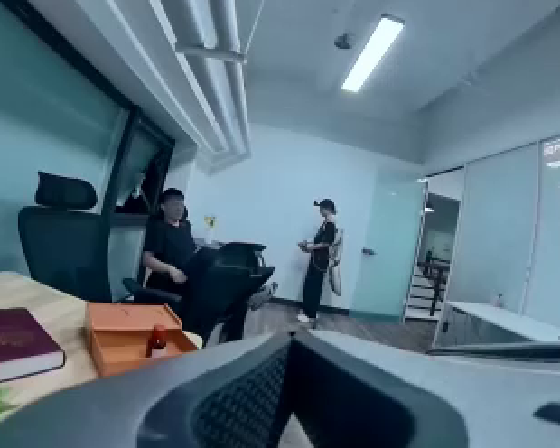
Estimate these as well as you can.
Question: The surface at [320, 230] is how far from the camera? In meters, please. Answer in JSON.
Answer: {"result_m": 3.505}

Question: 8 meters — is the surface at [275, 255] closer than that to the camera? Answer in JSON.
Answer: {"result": true}

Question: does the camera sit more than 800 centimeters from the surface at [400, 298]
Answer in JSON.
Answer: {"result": false}

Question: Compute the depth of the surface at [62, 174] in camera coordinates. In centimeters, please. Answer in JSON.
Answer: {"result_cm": 138.6}

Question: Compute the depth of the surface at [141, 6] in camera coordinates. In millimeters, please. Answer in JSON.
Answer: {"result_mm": 1012}

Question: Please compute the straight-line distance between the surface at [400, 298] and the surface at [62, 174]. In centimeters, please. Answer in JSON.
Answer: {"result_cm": 426.7}

